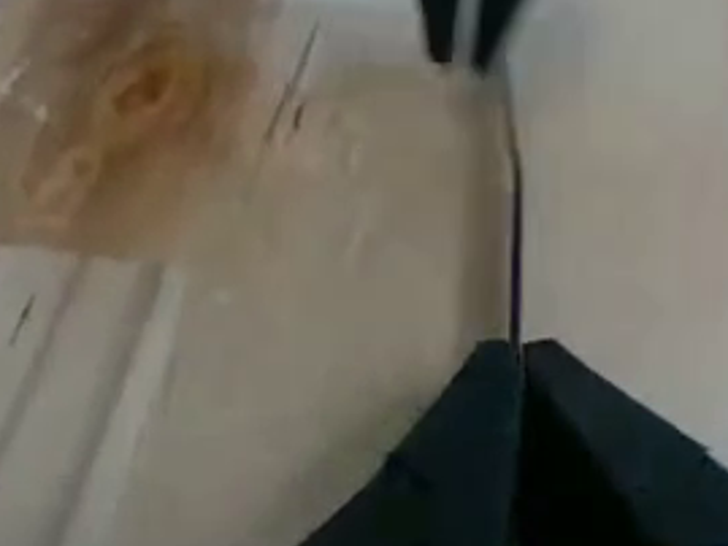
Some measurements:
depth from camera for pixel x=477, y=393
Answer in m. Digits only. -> 0.085
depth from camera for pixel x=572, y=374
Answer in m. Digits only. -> 0.091
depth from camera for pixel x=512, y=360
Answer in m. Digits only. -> 0.094
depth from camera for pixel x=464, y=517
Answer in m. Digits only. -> 0.064
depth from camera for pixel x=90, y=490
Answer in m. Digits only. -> 0.088
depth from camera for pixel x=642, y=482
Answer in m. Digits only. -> 0.068
